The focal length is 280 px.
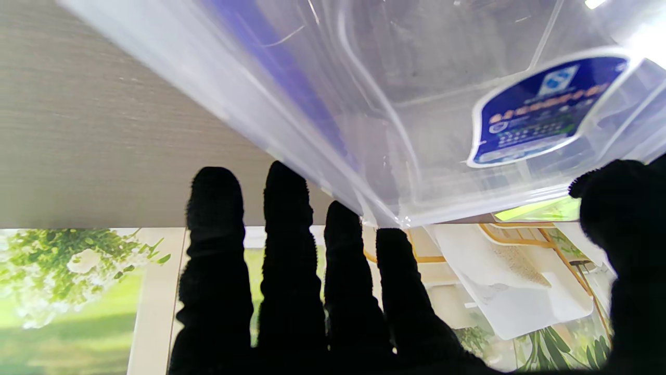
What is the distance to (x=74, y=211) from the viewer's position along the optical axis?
300 mm

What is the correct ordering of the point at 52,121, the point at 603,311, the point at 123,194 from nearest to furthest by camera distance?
the point at 52,121, the point at 123,194, the point at 603,311

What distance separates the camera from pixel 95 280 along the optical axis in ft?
1.109

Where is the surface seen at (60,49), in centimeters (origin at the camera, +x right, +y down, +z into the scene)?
(-12.7, -6.1, 12.6)

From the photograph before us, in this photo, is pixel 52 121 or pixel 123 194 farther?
pixel 123 194

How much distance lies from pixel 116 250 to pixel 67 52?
1.018 ft

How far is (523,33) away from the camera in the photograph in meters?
0.142

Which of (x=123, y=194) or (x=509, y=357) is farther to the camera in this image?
(x=509, y=357)

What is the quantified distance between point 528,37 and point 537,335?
0.531 m

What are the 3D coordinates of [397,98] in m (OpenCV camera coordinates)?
(0.036, -0.054, 0.176)

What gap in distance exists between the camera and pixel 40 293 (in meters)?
0.317

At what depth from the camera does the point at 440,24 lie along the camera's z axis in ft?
0.435

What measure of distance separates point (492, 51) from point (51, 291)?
486mm

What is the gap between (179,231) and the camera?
38.9cm

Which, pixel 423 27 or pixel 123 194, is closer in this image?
pixel 423 27

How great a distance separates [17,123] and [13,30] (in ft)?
0.268

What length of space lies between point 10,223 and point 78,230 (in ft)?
0.200

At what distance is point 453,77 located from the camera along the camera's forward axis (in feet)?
0.544

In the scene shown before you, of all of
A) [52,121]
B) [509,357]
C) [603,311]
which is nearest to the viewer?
[52,121]

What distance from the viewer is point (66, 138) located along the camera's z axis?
0.186 m

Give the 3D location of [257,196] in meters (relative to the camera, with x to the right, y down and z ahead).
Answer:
(-0.089, 0.012, 0.309)

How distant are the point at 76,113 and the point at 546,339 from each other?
0.672 m

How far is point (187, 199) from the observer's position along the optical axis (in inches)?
11.85
